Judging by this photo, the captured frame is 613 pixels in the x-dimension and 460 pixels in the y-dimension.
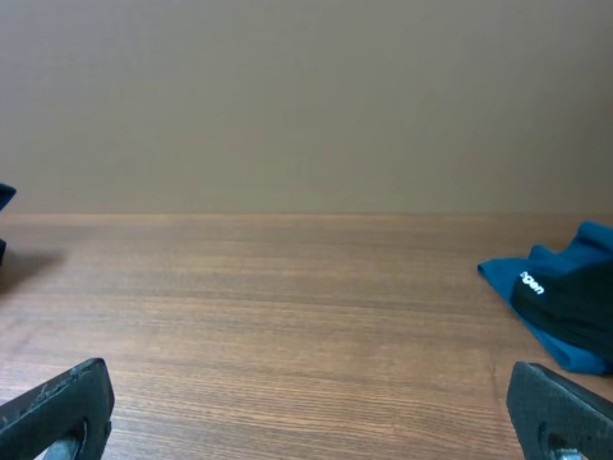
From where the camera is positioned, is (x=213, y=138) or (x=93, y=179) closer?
(x=213, y=138)

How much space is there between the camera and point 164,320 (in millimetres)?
431

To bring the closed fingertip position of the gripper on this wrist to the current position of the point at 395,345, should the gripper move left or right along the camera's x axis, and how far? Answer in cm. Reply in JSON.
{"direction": "right", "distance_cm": 7.7}

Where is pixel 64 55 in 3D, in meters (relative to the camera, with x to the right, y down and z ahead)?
(-0.350, -0.253, 0.605)

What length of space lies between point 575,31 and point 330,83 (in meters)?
0.298

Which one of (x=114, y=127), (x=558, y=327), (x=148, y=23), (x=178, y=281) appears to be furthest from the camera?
(x=114, y=127)

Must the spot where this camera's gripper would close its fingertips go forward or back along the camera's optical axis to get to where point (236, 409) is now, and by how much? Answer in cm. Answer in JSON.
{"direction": "forward", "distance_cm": 22.5}

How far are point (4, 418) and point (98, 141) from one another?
676 millimetres

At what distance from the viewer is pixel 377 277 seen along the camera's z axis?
46.8cm

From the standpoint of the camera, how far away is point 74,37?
0.590 m

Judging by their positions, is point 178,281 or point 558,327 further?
point 178,281

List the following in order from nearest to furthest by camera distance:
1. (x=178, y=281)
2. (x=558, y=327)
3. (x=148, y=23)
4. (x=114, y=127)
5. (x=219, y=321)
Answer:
(x=558, y=327)
(x=219, y=321)
(x=178, y=281)
(x=148, y=23)
(x=114, y=127)

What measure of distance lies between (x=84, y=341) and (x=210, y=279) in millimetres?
143

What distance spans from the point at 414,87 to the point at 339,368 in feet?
1.220

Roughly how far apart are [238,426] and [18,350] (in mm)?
251

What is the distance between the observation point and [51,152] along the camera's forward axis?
0.686 metres

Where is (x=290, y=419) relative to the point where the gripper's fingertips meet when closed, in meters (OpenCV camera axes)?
(-0.014, 0.106, 0.211)

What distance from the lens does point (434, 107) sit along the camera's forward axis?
54.0 centimetres

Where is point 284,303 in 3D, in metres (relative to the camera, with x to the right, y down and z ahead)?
(-0.023, 0.077, 0.438)

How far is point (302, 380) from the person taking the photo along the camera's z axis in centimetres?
34.0

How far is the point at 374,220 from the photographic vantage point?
60.0cm

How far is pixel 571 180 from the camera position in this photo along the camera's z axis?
549 mm

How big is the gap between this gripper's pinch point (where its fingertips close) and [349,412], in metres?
0.238

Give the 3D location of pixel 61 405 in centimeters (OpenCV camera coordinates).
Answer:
(-4.5, 3.2, 7.7)

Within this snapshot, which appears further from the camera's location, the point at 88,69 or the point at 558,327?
the point at 88,69

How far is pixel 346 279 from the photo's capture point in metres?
0.471

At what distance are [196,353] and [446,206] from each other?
15.83 inches
